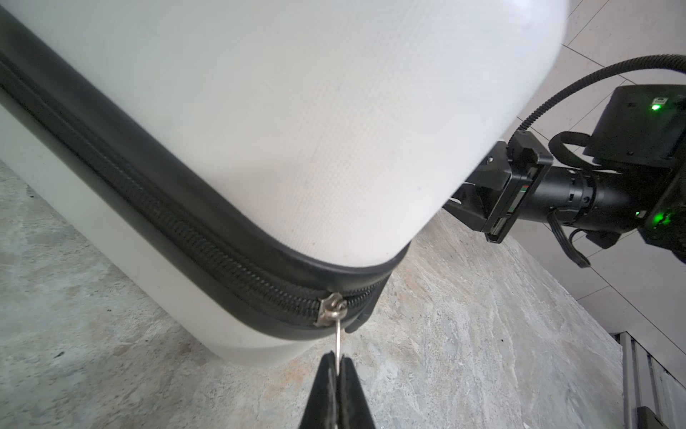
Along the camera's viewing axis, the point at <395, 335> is 9.4 inches out.
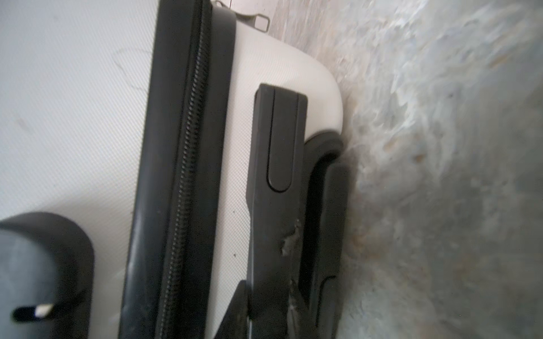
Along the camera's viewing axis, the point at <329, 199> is 4.1 inches out.
